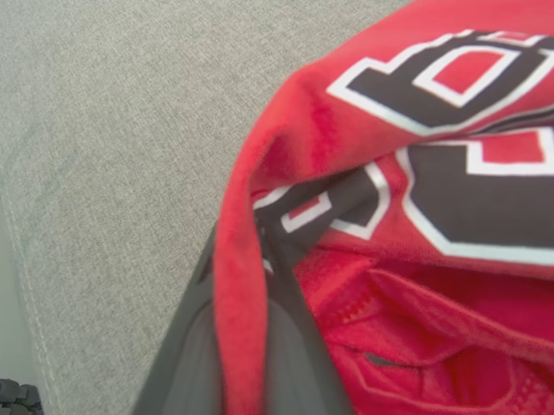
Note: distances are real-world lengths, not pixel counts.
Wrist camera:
> Please estimate how far the point at <88, 7> lies from the point at <151, 191>.
about 0.184 m
> Is it the case that the point at <203, 88> is closer to the camera than the point at <118, 373>?
no
> Between the point at <151, 191> and the point at <88, 7>, which is further from where the shot was taken?
the point at <88, 7>
> Could you work out the distance between the point at <73, 131> and the point at <118, 373>?
about 0.133 m
> Guess how far the point at <73, 131> is from the lens.
about 0.198 m
> Estimate the camera's range to the point at <151, 307>.
about 0.143 m
> Tell me the distance from the viewpoint to the point at <136, 284>.
about 0.149 m
